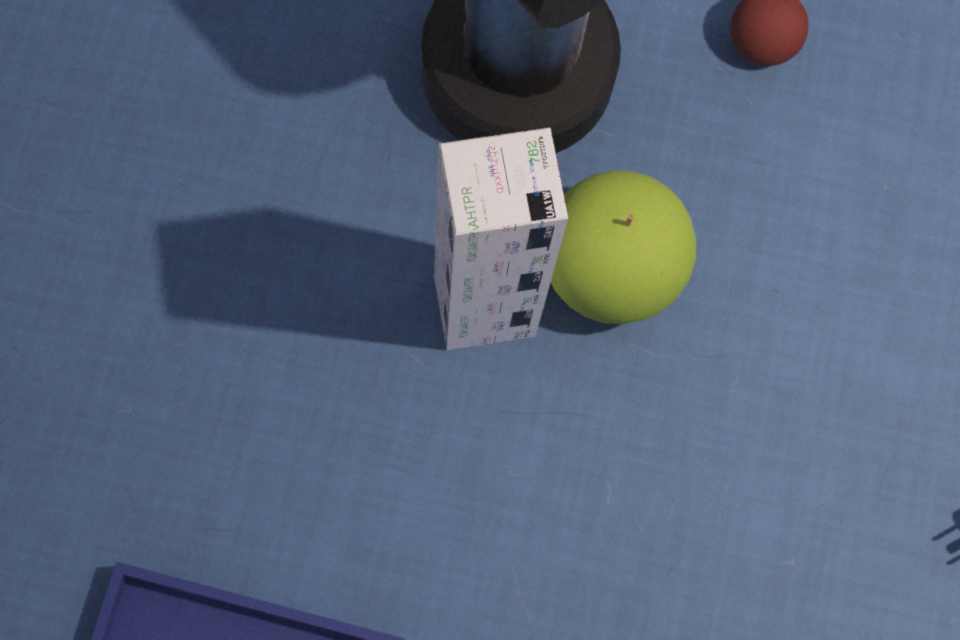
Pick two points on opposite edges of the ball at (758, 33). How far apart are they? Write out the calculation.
Real span ≈ 3.8 cm
Edge pixels: (731, 33), (807, 33)
Span in the image = 807 - 731 = 76 px
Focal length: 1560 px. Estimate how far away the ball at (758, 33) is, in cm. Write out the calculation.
Depth = focal length × real span / span in the image = 1560 × 3.8 / 76 = 78.0 cm
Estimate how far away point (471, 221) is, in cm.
60.3
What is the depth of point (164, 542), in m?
0.739
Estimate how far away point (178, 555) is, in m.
0.738
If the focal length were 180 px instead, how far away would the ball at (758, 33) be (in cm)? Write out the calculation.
Depth = focal length × real span / span in the image = 180 × 3.8 / 76 = 9.0 cm
